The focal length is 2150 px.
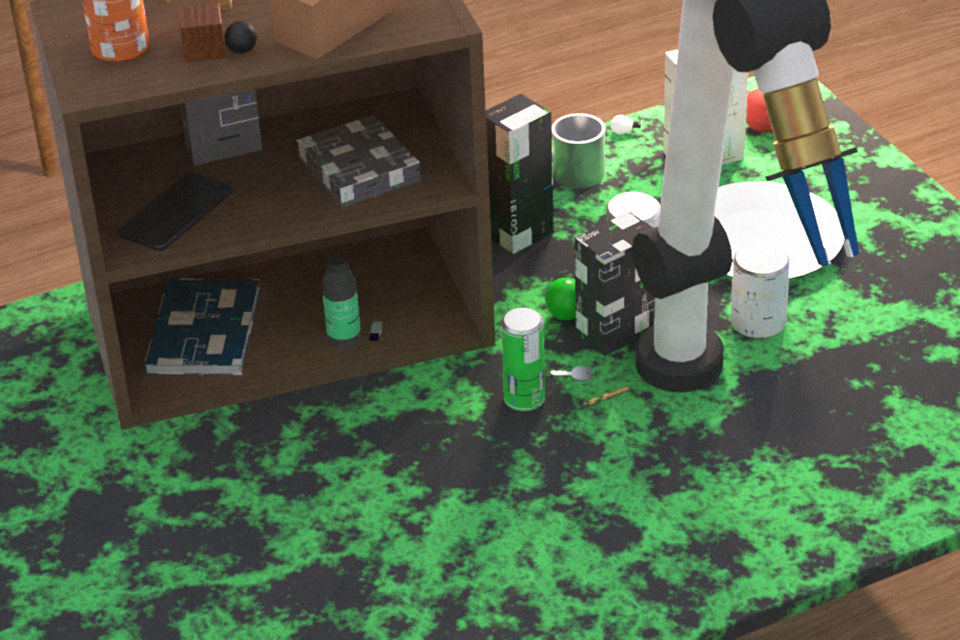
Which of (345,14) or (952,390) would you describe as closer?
(345,14)

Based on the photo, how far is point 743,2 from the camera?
2283 mm

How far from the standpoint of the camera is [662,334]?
276.3 cm

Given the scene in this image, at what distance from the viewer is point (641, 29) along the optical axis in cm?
471.5

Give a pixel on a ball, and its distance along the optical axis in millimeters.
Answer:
[561, 299], 2873 millimeters

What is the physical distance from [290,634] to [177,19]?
0.758m

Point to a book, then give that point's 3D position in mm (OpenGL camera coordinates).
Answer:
(203, 327), at (-369, -10, -2873)

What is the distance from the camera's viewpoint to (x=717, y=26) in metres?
2.343

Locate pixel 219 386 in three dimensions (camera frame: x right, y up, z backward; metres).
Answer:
(-0.339, -0.086, -2.801)

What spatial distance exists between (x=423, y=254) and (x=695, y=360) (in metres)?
0.449

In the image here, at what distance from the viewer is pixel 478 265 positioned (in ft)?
9.152

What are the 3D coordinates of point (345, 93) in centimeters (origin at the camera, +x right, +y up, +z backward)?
(-18.0, 30.4, -288.8)

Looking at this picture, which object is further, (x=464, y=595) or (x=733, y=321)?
(x=733, y=321)

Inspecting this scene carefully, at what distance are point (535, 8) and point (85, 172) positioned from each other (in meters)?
2.412

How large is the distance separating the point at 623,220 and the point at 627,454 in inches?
12.59

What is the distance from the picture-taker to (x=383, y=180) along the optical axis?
271.2 centimetres

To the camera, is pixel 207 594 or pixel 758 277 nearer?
pixel 207 594

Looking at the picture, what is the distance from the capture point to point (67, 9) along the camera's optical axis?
265.3 centimetres

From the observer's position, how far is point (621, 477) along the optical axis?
2.662 metres
